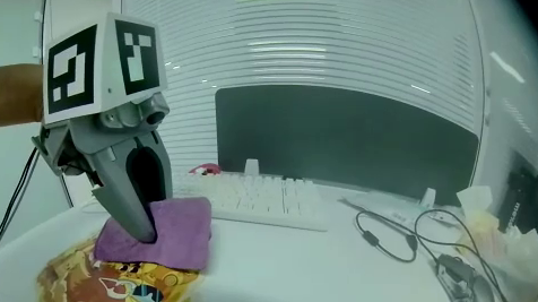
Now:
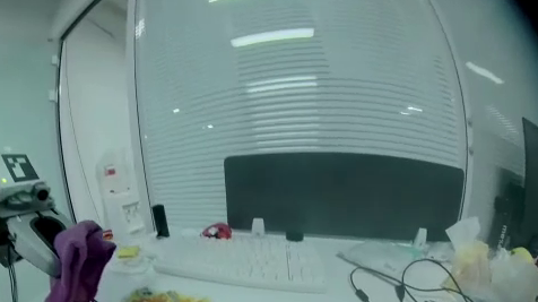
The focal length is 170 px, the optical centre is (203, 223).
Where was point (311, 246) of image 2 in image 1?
[310, 184]
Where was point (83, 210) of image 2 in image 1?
hidden
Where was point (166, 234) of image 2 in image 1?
hidden
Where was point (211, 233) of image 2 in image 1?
[198, 172]
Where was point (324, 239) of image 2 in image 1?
[325, 185]
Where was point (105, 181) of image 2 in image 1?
hidden
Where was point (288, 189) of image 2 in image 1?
[287, 125]
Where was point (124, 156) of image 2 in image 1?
hidden
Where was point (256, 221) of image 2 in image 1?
[249, 162]
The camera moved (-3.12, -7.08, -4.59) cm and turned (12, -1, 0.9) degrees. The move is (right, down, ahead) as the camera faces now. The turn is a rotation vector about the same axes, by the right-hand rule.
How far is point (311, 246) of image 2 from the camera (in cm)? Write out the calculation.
Match in image 1: (310, 184)
Lens distortion: too large to triangulate
Depth by eye ≈ 35.6 cm
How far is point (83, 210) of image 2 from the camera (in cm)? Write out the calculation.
Match in image 1: hidden, so can't triangulate
Depth by eye ≈ 147.4 cm
